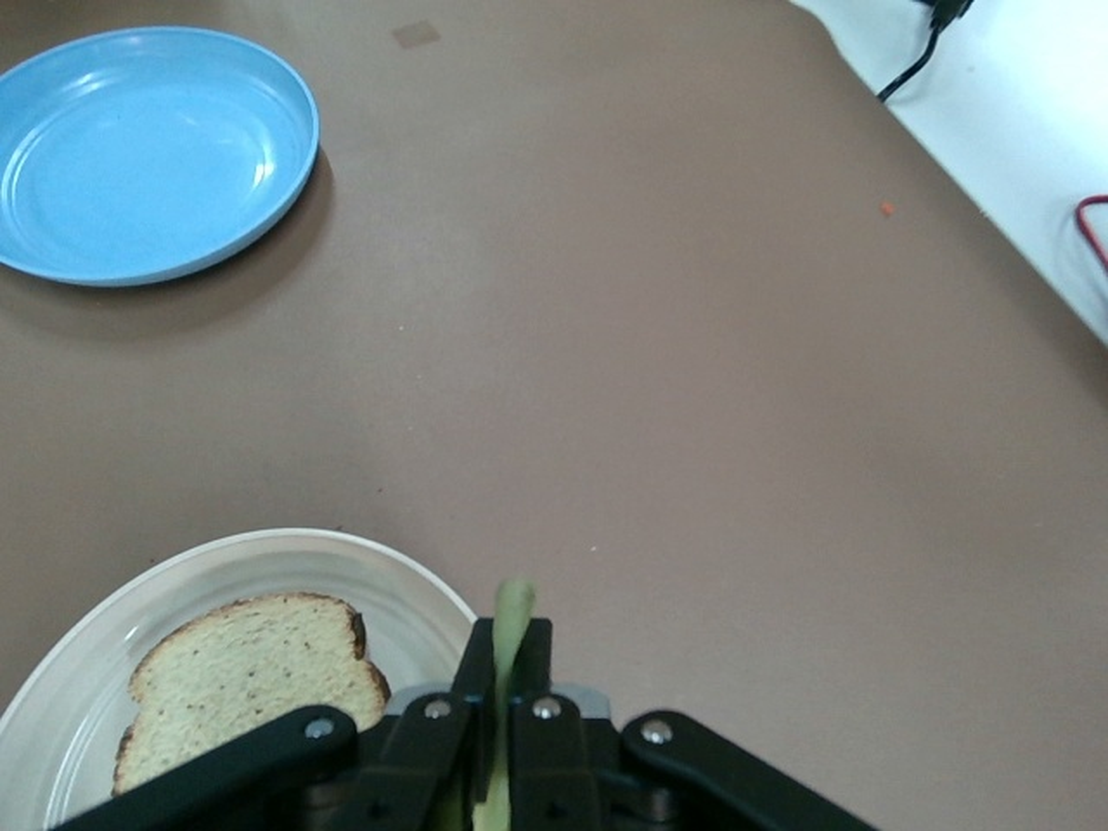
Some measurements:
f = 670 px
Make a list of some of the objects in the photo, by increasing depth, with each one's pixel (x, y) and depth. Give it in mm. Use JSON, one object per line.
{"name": "white plate", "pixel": [61, 733], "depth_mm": 254}
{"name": "slice of bread", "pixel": [238, 667], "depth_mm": 266}
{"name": "blue plate", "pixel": [142, 154], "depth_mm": 401}

